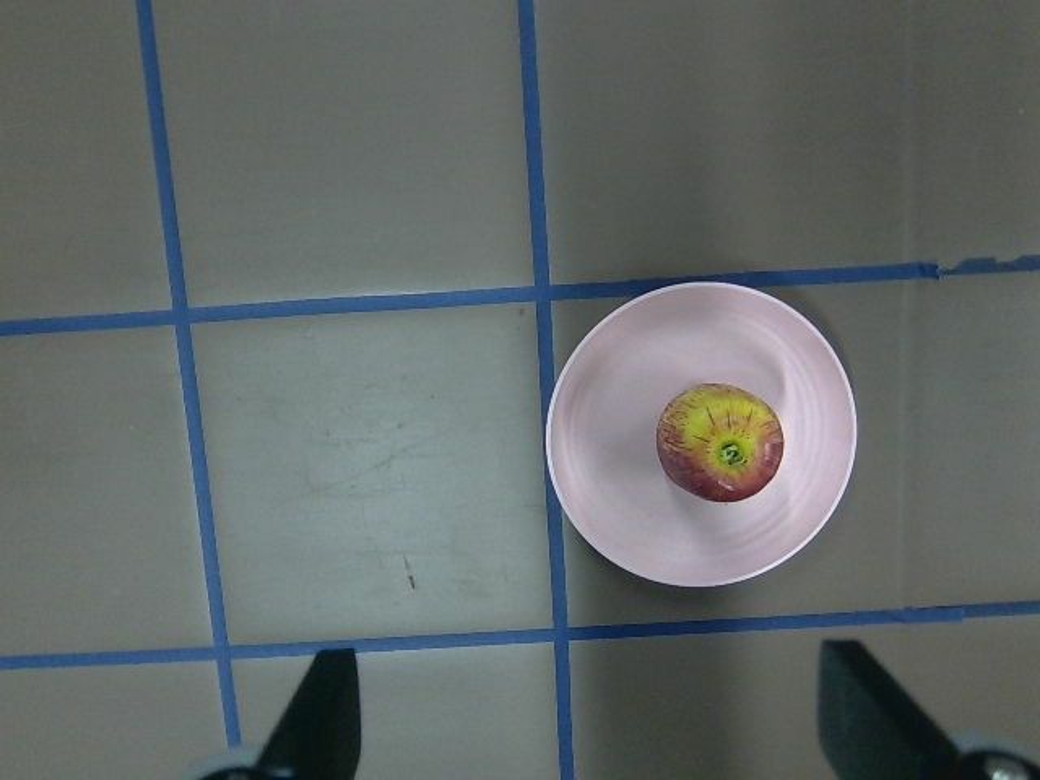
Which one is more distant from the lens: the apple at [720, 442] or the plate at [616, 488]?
The plate
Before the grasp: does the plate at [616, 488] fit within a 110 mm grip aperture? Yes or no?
No
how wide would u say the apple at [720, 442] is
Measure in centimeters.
7.2 cm
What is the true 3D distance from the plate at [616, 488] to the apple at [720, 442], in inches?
3.8 in
